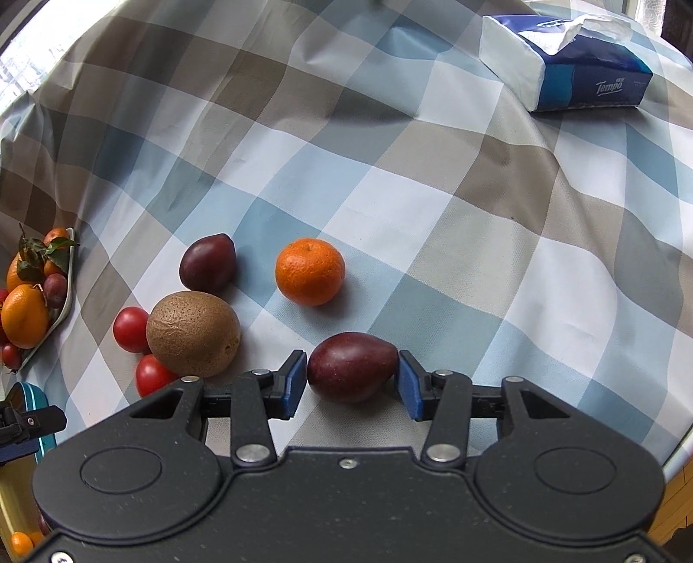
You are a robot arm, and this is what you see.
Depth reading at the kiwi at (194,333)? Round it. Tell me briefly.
Estimated at 15 centimeters.
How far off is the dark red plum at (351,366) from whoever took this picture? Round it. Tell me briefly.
Somewhere near 12 centimeters.
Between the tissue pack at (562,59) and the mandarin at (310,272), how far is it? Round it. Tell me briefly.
Around 23 centimeters.
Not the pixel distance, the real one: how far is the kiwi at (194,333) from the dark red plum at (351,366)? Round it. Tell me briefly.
That's roughly 8 centimeters.
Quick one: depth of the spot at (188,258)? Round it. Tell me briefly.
About 18 centimeters from the camera.
